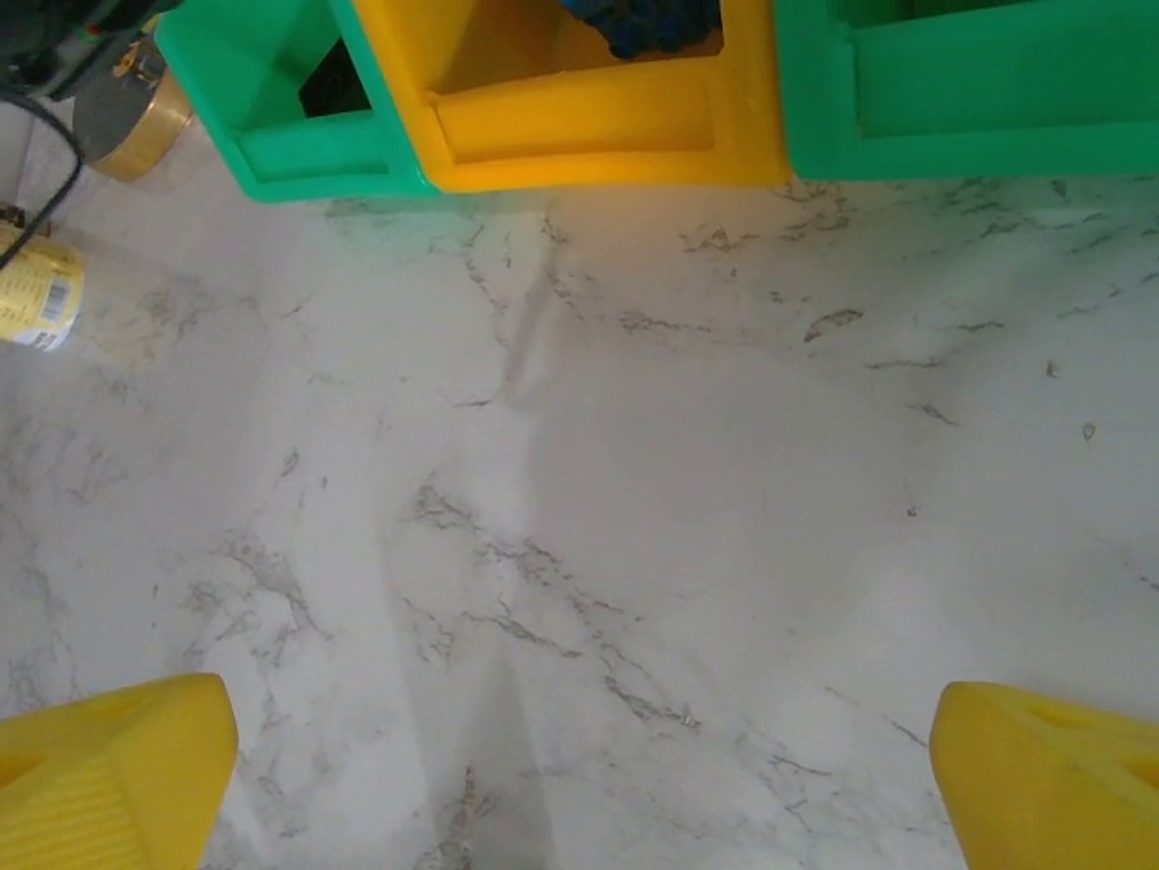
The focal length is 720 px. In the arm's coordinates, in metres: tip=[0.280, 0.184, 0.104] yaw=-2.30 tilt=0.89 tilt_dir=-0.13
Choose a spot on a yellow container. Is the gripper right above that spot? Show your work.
Yellow container: pixel (513, 95)
Where the gripper would land: (810, 682)
Gap right in the picture ≈ -0.049 m
Gap up in the picture ≈ 0.149 m
Picture right, in the arm's axes = (cos(yaw), sin(yaw)) = (cos(-2.30), sin(-2.30)) = (-0.666, -0.746)
Picture up, in the arm's axes = (-sin(yaw), cos(yaw)) = (0.746, -0.666)
Move = gap right × picture right + gap up × picture up = -0.049 × (-0.666, -0.746) + 0.149 × (0.746, -0.666) = (0.144, -0.063) m
Target = tip + move = (0.280, 0.184) + (0.144, -0.063) = (0.424, 0.121) m
Distance to move = √(0.144² + (-0.063)²) = 0.157 m
Lined up (within 0.02 m)? 0.157 ≥ 0.02, so no
